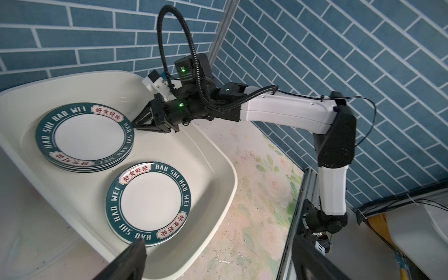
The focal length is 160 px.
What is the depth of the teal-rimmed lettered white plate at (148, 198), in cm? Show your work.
Actual span ~ 17.8 cm
Edge pixels: (107, 196), (189, 210)
Apparent span = sqrt((189 - 107)**2 + (210 - 196)**2) = 83 px
Depth = focal length * actual span / apparent span = 160 * 17.8 / 83 = 34.3 cm
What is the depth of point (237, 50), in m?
0.746
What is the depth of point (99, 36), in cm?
38.8
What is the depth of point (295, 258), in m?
0.085
